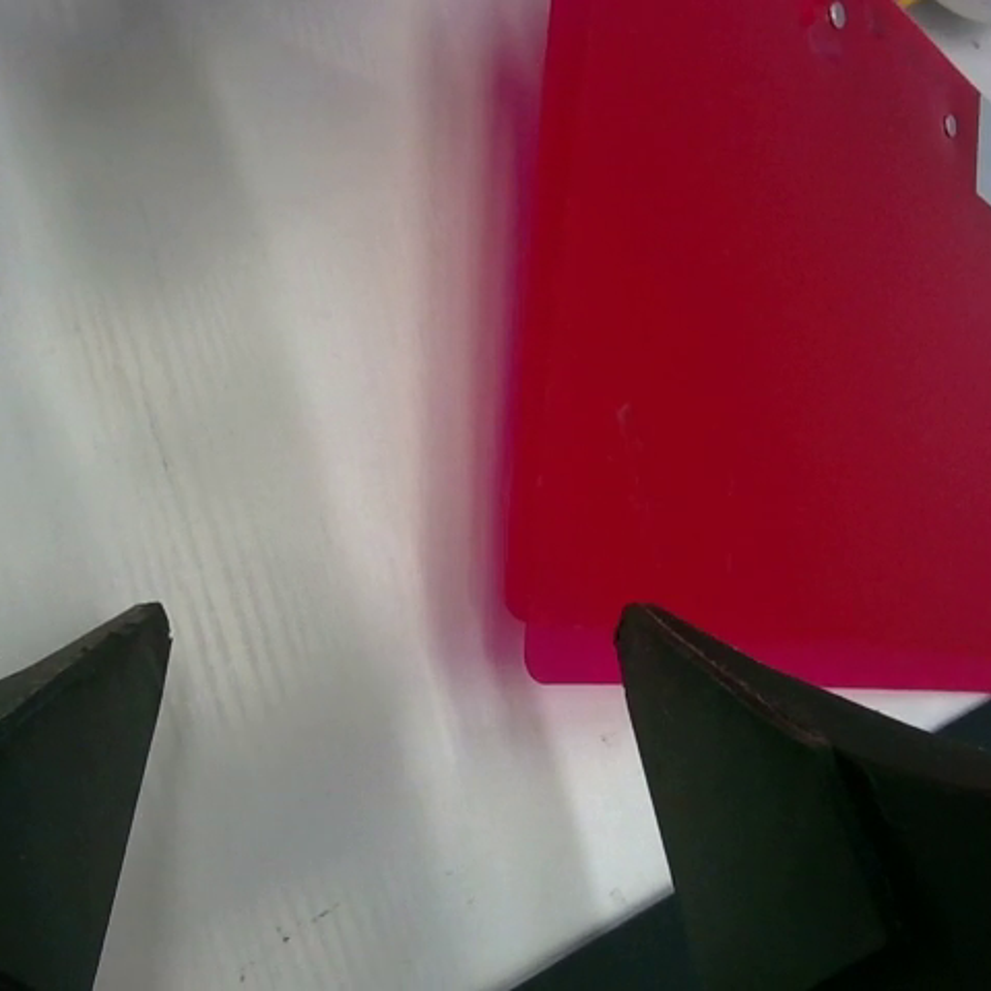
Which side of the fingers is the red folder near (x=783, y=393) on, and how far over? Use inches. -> right by 4.7
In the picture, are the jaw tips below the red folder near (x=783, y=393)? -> yes
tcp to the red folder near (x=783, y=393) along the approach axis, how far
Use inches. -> 4.2
